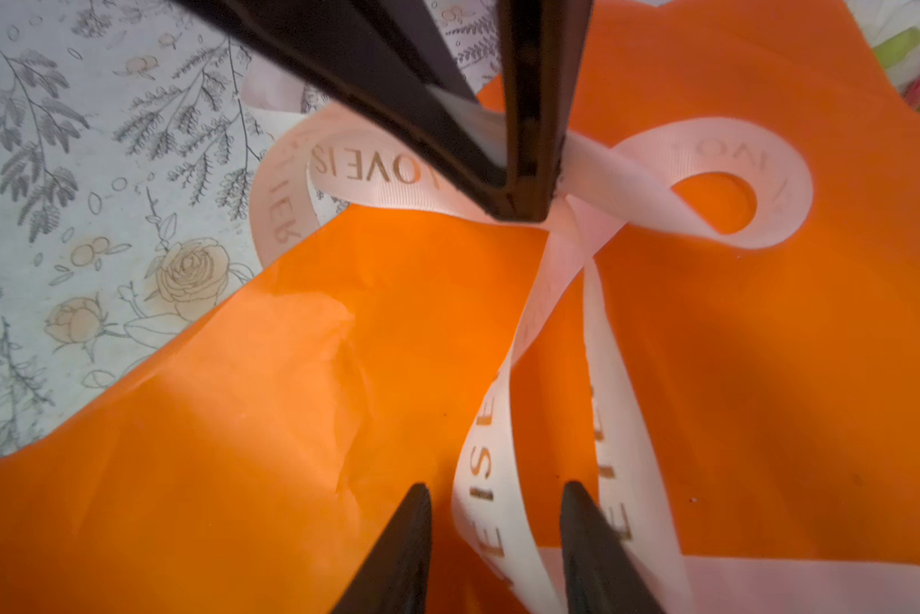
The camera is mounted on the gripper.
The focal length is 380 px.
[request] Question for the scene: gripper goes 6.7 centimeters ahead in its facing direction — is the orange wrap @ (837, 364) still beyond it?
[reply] No
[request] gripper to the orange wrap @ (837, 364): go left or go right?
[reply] Looks like right.
